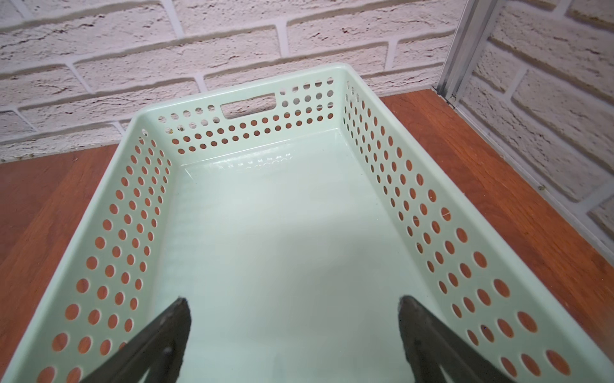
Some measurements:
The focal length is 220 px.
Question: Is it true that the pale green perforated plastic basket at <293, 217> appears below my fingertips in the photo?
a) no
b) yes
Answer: a) no

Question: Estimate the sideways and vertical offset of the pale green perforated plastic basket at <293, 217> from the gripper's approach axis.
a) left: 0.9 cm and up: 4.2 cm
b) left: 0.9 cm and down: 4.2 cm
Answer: b) left: 0.9 cm and down: 4.2 cm

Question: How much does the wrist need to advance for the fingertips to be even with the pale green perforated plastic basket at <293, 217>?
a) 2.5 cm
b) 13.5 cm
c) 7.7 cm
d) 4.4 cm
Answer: b) 13.5 cm

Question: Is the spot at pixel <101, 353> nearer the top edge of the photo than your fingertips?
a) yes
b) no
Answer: b) no

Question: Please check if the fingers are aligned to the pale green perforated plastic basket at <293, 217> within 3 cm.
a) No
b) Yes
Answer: a) No

